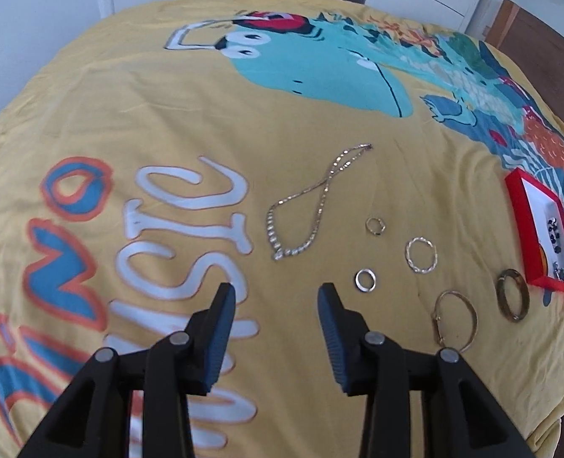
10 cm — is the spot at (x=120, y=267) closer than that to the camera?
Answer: no
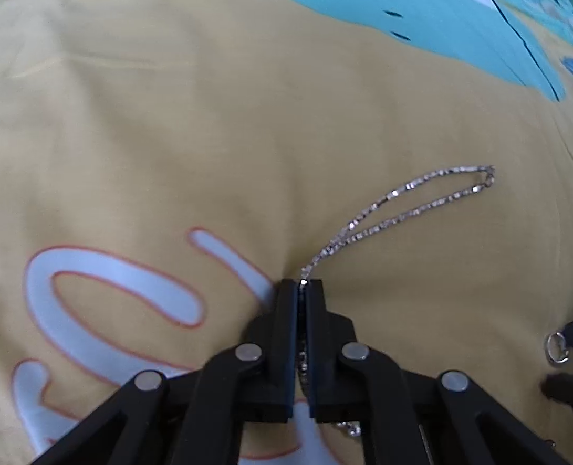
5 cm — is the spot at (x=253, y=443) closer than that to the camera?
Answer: no
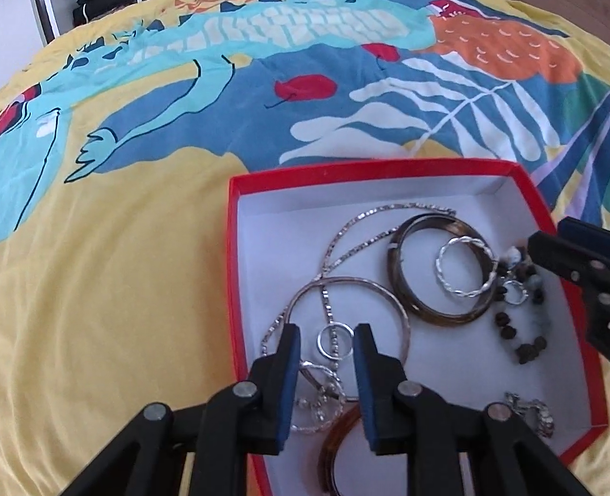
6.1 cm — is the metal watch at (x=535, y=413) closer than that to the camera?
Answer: no
